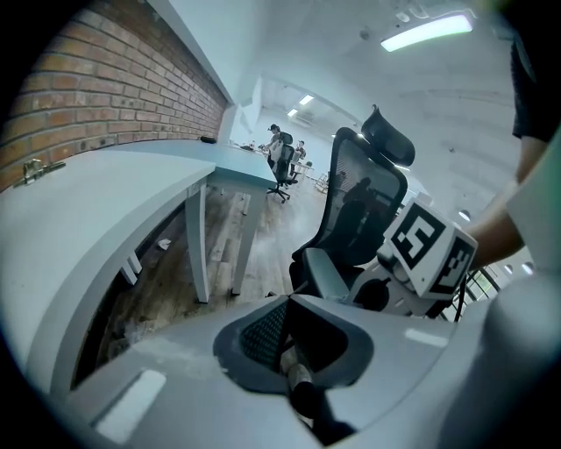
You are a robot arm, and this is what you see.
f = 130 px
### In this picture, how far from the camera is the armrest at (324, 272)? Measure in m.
0.299 m.

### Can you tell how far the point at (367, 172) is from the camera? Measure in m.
Roughly 0.468 m from the viewpoint.

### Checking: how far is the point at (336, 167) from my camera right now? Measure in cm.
43.5 cm, roughly.

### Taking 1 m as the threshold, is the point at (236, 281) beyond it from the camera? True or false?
false

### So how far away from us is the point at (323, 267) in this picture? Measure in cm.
Its depth is about 31.4 cm.

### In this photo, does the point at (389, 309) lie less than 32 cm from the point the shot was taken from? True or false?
true

